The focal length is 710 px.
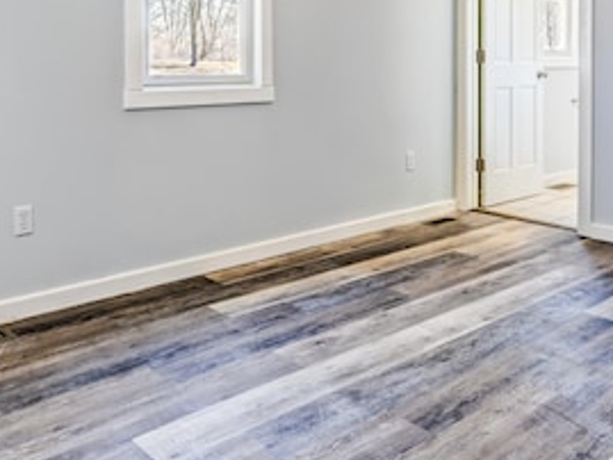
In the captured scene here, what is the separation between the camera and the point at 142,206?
11.3 ft

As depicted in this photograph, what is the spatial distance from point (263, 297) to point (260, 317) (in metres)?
0.26

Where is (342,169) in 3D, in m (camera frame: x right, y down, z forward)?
(0.22, -0.38, 4.35)

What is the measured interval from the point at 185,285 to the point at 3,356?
1.01 metres

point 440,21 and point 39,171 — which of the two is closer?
point 39,171

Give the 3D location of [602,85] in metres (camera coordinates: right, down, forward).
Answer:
(1.78, -0.88, 4.23)

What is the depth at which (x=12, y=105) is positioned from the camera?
115 inches

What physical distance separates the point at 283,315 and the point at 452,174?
7.92 feet

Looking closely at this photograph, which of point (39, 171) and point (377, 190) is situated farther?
point (377, 190)

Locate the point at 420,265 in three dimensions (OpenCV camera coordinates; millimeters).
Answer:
(610, 174, 3886)

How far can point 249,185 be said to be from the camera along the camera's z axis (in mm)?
3872

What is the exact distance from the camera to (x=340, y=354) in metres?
2.74

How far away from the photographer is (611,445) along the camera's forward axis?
2.13m

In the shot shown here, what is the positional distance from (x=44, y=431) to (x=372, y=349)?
119cm

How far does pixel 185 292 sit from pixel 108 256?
40cm

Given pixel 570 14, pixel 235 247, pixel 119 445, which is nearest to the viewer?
pixel 119 445

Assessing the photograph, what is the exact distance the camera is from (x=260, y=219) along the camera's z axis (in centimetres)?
397

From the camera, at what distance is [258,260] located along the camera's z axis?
3955 mm

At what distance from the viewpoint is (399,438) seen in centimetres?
217

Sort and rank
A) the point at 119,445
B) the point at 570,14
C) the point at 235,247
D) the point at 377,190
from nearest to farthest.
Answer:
the point at 119,445, the point at 235,247, the point at 377,190, the point at 570,14

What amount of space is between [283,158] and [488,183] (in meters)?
1.96

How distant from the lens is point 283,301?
3.32 meters

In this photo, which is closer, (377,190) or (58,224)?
(58,224)
